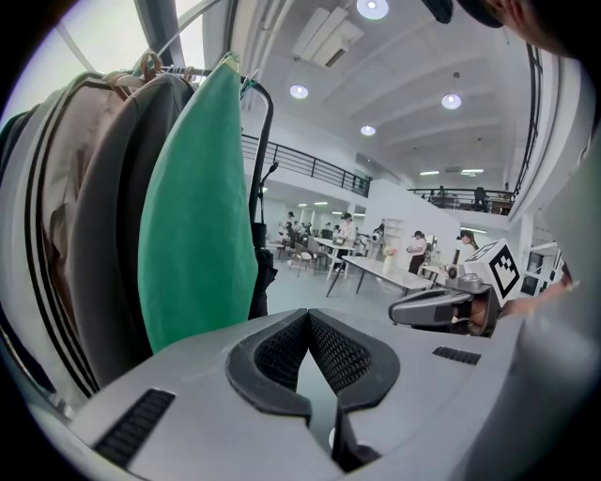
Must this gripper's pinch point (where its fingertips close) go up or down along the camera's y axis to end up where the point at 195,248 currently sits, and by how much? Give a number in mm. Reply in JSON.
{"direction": "up", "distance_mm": 46}

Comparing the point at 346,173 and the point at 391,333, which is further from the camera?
the point at 346,173

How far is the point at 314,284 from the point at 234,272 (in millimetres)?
2735

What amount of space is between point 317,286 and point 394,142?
21.313 feet

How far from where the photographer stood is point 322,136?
474.1cm

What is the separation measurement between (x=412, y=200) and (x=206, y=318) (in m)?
6.266

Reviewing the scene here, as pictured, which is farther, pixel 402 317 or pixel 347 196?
pixel 347 196

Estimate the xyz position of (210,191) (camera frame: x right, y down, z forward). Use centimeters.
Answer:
(-8.5, -4.5, 11.3)

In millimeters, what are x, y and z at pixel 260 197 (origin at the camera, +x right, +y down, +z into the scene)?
(-119, -119, 377)

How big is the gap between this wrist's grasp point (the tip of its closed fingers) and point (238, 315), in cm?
9.9

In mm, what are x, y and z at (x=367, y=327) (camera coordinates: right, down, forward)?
(39, 53, 74)

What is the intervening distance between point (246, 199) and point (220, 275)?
0.294ft

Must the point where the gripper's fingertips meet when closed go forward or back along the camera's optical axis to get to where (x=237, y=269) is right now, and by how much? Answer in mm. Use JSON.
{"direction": "forward", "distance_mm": 32}

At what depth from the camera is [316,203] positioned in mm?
5628

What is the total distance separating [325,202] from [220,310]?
231.56 inches

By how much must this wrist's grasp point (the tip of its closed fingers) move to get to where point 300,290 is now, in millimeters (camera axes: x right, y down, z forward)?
(-67, 819, 2257)

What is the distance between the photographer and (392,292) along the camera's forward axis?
2.752 m

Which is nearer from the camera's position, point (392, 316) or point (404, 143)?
point (392, 316)

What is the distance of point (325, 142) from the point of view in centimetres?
486.1

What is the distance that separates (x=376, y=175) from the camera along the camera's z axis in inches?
241.47

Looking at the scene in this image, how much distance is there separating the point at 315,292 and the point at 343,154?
17.984 ft

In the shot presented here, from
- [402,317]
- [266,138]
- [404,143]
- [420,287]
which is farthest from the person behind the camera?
[404,143]

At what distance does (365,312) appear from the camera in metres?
1.933

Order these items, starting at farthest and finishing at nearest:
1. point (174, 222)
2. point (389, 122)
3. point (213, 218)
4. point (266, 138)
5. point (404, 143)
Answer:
1. point (404, 143)
2. point (389, 122)
3. point (266, 138)
4. point (213, 218)
5. point (174, 222)

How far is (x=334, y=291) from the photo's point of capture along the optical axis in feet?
8.261

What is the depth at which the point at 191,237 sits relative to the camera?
0.103 meters

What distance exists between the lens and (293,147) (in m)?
4.576
